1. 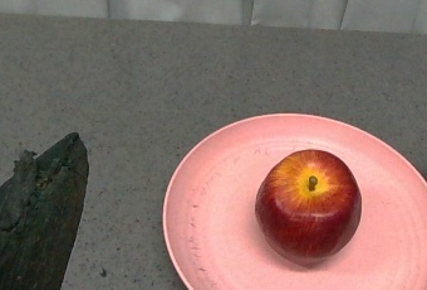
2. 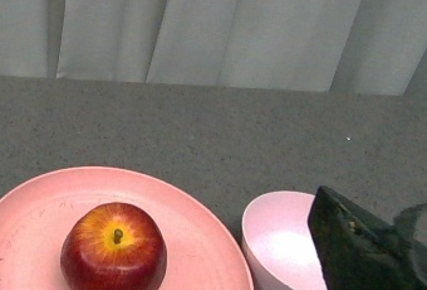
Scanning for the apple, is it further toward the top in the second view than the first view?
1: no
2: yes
1: no
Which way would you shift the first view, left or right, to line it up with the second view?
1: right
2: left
2: left
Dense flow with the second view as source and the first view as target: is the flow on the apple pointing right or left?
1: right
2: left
1: right
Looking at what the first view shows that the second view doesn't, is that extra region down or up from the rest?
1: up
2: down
2: down
